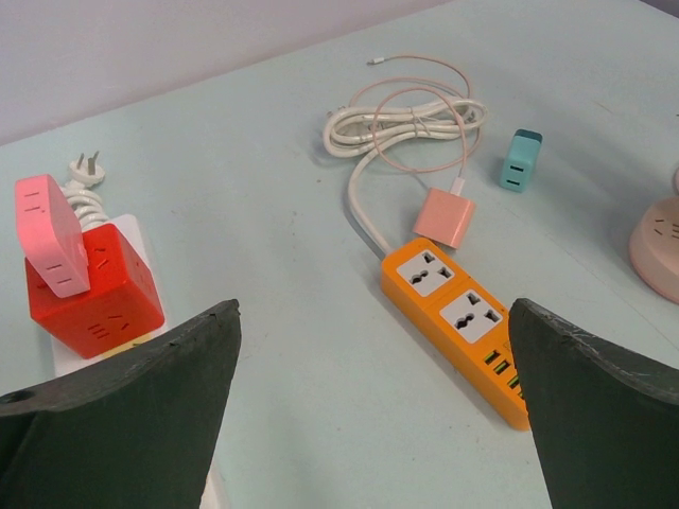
Ignoring sideways offset, the pink charger block at 49,230 is ahead of the fingertips along the tool axis by 86 millimeters.
Measured at the fingertips, my distance to the orange power strip at 446,302 is 196 millimeters.
For alignment with the teal charger at 520,159, the direction of travel is right.
Centering the tool tip on the red cube at 99,318 calls for a sideways translation of 181 millimeters to the left.
The side offset from the fingertips to the pink charger block at 49,230 works out to 176 millimeters to the left.
In the pointing direction, the distance still to close between the jaws and the red cube at 99,318 is 78 millimeters.
